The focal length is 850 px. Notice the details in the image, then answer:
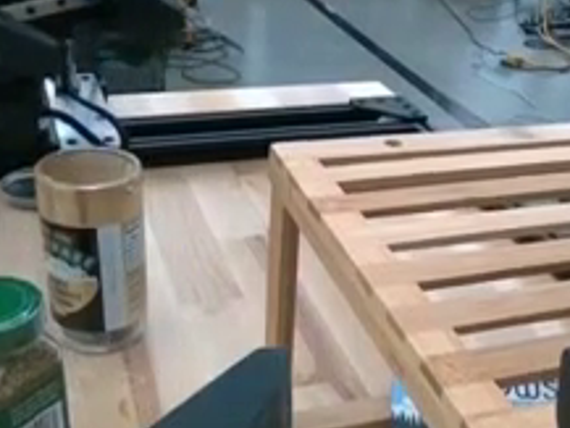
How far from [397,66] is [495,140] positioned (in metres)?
3.01

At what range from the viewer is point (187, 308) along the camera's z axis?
569 mm

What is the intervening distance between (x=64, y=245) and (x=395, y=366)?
27.3cm

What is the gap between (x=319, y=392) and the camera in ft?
1.62

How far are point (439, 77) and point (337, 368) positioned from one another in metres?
2.87

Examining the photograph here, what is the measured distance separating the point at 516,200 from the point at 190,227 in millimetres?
360

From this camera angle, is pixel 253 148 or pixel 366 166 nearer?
pixel 366 166

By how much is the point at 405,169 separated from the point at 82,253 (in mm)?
210

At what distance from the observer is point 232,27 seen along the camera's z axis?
3.67 m

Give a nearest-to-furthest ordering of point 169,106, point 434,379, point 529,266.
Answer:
point 434,379 → point 529,266 → point 169,106

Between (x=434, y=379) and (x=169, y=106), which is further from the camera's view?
(x=169, y=106)

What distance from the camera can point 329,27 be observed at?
12.380ft

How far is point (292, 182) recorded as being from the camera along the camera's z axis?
359mm

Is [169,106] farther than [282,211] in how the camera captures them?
Yes

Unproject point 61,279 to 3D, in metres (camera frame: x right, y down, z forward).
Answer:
(-0.127, 0.038, 0.500)

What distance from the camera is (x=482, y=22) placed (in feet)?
13.07

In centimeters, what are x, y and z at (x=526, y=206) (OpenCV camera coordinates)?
(10.1, -0.3, 35.0)

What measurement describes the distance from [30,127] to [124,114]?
5.53 inches

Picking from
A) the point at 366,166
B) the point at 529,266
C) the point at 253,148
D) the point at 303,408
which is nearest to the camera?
the point at 529,266

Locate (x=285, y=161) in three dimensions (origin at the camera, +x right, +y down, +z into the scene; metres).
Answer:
(0.001, -0.022, 0.373)

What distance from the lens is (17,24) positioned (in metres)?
0.45

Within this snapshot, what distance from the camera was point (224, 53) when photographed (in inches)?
131.90

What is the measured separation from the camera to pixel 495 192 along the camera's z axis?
346mm
